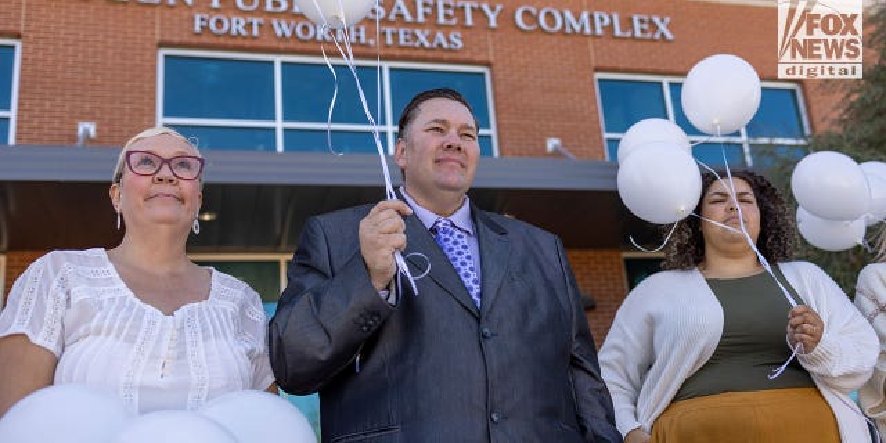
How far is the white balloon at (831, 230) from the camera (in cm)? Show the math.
Edges: (796, 225), (864, 239)
Real size ~ 38.6 cm
Size in pixels = sqrt((864 - 796)**2 + (239 - 225)**2) = 69 px
Focal length ~ 840 px
Depth = focal length * real size / size in pixels = 840 * 38.6 / 69 = 469.9 cm
